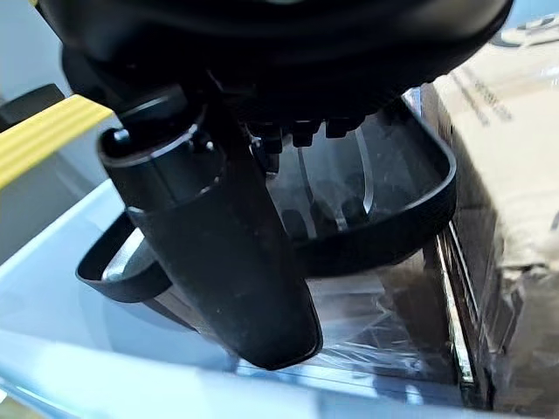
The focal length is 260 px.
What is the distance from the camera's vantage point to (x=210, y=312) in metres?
0.073

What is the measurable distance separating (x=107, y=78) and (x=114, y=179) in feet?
0.063

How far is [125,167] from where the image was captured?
2.05 inches

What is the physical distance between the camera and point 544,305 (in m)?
0.095

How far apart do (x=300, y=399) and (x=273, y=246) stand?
0.174 ft

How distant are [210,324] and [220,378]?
0.036 metres

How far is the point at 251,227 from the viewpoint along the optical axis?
2.55 inches

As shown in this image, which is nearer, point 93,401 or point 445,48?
point 445,48

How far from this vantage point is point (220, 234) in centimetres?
6.1

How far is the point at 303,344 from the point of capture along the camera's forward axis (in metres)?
0.092

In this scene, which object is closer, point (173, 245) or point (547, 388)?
point (173, 245)

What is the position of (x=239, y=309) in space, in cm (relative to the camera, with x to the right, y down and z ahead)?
(-1.1, 2.6, 7.4)

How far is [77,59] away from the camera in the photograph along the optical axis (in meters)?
0.047

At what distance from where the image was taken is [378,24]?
0.144ft

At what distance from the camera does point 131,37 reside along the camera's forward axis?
4.3 centimetres

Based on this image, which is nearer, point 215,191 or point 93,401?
point 215,191

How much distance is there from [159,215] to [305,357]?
7.5 cm

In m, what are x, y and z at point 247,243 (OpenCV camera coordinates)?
(-0.008, 0.006, 0.065)

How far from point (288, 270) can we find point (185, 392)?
63 millimetres

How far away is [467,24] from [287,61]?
0.032 meters

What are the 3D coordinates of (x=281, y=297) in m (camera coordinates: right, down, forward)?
(0.001, 0.025, 0.081)
